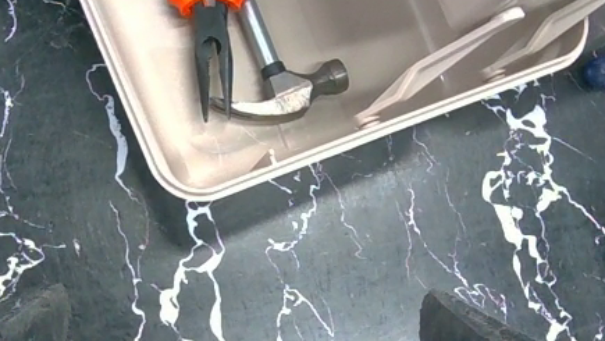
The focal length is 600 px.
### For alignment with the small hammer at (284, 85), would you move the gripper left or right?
right

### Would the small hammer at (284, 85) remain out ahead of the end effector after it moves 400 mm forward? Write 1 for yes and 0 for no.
0

